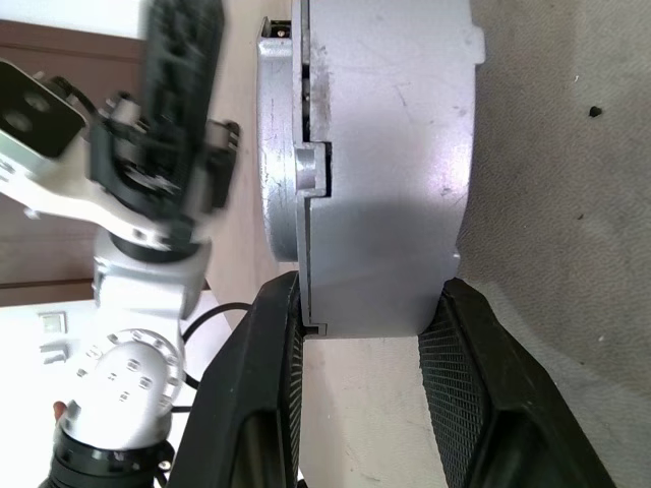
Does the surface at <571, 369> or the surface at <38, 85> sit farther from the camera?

The surface at <38, 85>.

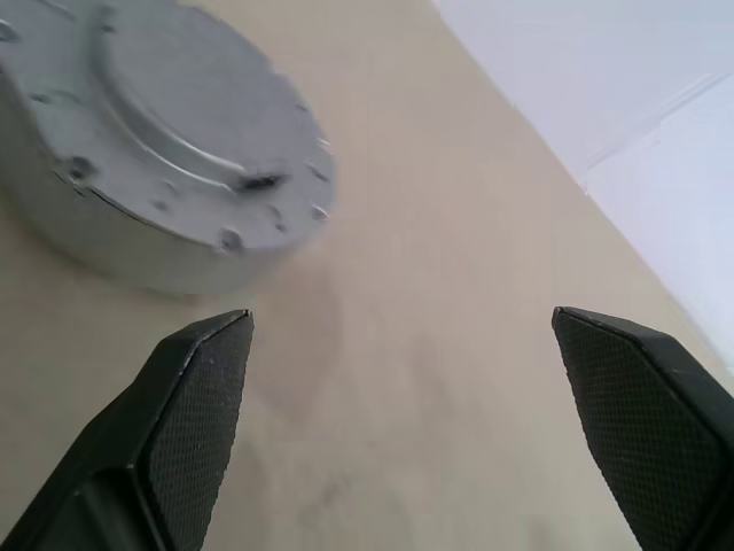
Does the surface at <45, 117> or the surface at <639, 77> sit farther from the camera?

The surface at <639, 77>.

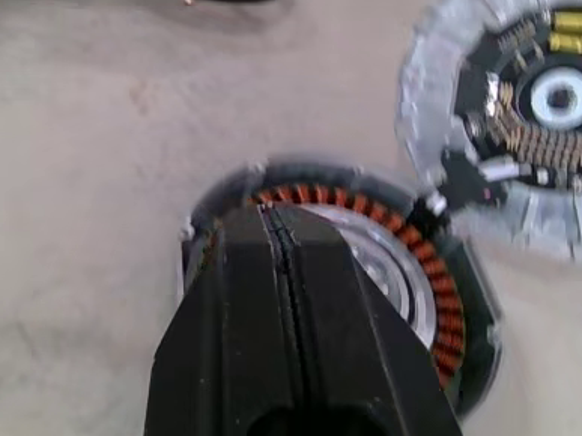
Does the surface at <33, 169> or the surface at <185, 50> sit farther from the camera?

The surface at <185, 50>.

